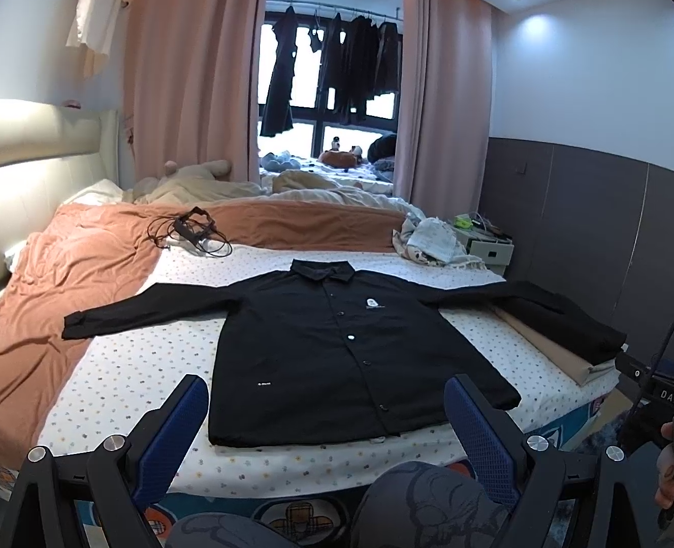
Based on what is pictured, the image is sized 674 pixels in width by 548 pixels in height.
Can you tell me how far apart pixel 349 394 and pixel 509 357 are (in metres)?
0.40

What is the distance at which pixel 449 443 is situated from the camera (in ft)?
1.37

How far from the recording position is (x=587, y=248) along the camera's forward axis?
1.38 meters

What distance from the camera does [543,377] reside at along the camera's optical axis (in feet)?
1.79

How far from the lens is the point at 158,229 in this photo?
99.0 cm

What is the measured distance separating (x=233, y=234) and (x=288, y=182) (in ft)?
1.85

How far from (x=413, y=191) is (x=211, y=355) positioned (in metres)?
1.87

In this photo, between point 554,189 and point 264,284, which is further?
point 554,189

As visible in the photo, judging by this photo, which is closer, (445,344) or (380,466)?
(380,466)

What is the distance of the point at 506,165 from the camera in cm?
202.1

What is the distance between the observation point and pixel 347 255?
1163 mm

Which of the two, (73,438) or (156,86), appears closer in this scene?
(73,438)

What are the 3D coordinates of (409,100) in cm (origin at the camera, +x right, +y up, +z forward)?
(48.6, 114.2, 181.0)

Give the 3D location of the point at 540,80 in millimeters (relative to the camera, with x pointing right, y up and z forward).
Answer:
(1457, 1391, 1558)

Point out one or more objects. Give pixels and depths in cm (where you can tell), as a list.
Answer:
- black jacket (347, 352): 58.3 cm
- bed (128, 377): 42.3 cm
- orange blanket (17, 322)

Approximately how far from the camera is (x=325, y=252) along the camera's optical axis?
3.837 feet

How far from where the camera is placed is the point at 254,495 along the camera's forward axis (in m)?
0.33

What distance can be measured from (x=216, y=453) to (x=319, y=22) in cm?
282.0
